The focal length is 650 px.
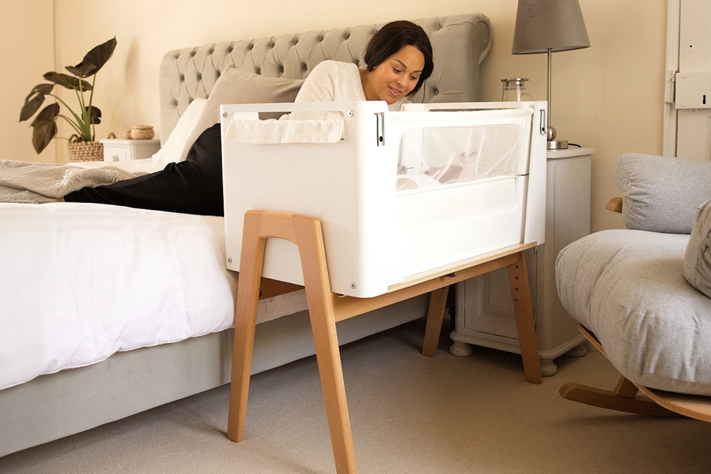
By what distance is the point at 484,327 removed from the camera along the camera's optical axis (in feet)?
6.31

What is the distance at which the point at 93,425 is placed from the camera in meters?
1.31

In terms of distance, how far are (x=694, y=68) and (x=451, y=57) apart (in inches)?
27.6

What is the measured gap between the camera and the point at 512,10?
6.96ft

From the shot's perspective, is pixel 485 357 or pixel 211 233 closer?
pixel 211 233

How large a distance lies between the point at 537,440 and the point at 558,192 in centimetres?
71

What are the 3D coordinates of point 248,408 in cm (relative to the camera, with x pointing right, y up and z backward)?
(-27, -43, -162)

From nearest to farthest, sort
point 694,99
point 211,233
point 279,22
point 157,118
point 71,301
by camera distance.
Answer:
point 71,301 < point 211,233 < point 694,99 < point 279,22 < point 157,118

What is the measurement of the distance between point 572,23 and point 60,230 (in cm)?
141

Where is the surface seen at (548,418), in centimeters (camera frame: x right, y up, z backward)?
(45, -43, -153)

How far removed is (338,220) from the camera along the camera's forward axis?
117cm

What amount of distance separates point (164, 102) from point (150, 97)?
0.44m

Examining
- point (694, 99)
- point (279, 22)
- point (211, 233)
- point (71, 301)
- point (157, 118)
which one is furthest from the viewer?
point (157, 118)

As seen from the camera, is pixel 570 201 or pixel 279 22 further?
pixel 279 22

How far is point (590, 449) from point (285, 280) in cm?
73

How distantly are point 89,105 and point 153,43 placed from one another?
0.53 metres

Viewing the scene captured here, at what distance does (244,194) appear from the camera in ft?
4.50

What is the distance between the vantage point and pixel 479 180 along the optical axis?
1.42m

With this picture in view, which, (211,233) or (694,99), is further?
(694,99)

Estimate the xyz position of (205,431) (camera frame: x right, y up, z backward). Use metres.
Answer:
(-0.34, -0.45, -1.50)

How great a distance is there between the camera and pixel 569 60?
2045mm

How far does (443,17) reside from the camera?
7.20 ft

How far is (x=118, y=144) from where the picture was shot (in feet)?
10.7
